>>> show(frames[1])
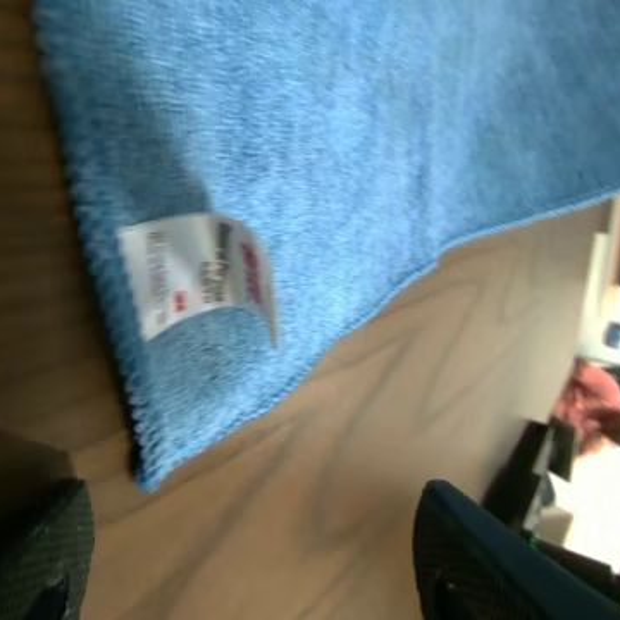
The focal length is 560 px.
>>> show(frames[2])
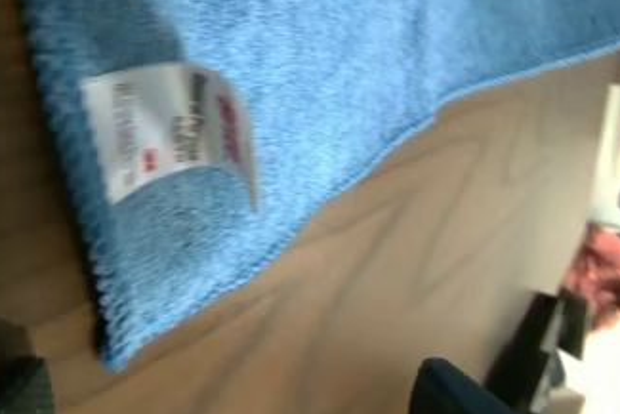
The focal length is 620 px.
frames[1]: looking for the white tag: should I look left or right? left
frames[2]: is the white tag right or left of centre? left
